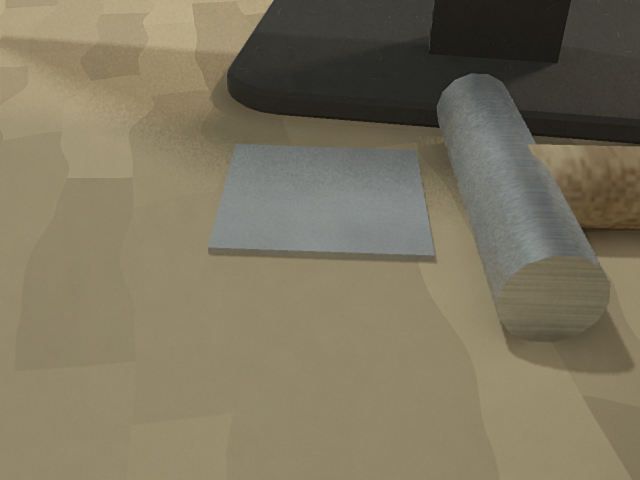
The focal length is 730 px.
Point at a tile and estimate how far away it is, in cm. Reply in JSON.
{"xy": [323, 204], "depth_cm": 22.9}
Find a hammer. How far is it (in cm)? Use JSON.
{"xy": [533, 211], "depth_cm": 18.2}
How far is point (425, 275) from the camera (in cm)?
20.4
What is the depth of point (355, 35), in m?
0.337
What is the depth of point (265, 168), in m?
0.247
